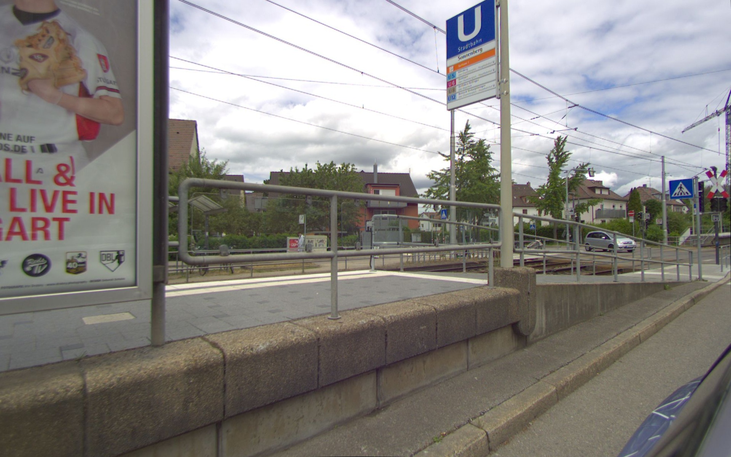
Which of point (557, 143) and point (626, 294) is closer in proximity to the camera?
point (626, 294)

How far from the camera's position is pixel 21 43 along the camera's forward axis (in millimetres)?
1605

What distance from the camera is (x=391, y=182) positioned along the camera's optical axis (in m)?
48.5

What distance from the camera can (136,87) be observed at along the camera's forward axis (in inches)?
75.1

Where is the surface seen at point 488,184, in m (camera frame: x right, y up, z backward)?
(12.69, 3.78, -37.42)

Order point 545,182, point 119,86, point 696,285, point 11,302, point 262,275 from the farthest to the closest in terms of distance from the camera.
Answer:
point 545,182
point 262,275
point 696,285
point 11,302
point 119,86

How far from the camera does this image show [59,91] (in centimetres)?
170

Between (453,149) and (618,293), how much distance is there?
1556cm

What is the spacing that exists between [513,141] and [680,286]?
7.82 metres

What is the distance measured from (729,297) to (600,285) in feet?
16.8

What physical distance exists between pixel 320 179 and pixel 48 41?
34407 mm

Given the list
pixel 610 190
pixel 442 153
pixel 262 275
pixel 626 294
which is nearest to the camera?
pixel 626 294

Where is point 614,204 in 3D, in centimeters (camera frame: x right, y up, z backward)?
(4418, 330, -6583)

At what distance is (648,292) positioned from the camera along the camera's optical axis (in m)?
7.65

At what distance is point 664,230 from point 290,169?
1417 inches

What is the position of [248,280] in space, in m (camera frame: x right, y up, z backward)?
(-3.41, -1.66, -11.48)

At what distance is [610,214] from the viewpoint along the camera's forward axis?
61.8m

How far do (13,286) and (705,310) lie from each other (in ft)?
55.0

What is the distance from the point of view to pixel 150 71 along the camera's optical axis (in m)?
1.92

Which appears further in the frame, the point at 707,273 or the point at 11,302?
the point at 707,273

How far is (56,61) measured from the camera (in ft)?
5.52

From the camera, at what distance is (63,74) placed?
1707mm
